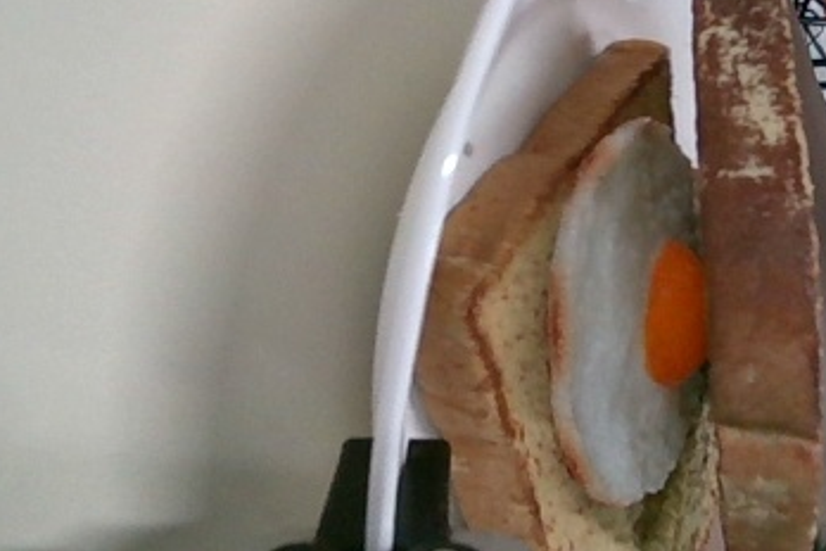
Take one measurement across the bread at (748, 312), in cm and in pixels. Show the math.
Physical size ≈ 1.6 cm
Endpoints: (711, 315), (817, 309)
Apparent size = √((817 − 711)² + (315 − 309)²) = 106 px
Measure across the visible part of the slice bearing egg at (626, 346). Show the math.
Physical size ≈ 7.8 cm
Endpoints: (626, 124), (626, 504)
Apparent size = 504 − 124 = 380 px
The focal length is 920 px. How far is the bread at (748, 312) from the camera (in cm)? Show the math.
Depth = focal length × physical size ÷ apparent size = 920 × 1.6 ÷ 106 = 13.9 cm
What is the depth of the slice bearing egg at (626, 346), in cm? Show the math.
Depth = focal length × physical size ÷ apparent size = 920 × 7.8 ÷ 380 = 18.9 cm
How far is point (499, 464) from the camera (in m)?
0.168
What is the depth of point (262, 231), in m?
0.160
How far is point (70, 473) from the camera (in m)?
0.128
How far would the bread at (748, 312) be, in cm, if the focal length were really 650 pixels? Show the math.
Depth = focal length × physical size ÷ apparent size = 650 × 1.6 ÷ 106 = 9.8 cm
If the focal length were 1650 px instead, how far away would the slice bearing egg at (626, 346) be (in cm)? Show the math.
Depth = focal length × physical size ÷ apparent size = 1650 × 7.8 ÷ 380 = 33.9 cm
